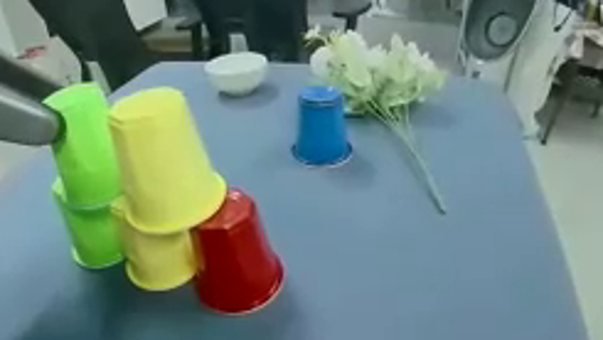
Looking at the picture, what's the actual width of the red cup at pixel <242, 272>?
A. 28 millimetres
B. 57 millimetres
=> B
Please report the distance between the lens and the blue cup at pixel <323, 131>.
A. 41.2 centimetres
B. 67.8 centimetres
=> A
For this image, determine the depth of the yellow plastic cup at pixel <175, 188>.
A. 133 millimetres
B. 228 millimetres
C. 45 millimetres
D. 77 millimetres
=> B
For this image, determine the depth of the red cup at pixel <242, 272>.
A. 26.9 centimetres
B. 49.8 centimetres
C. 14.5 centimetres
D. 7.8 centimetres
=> A
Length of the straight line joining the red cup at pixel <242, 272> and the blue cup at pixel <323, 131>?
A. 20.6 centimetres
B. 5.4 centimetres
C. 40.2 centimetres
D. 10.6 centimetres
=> A
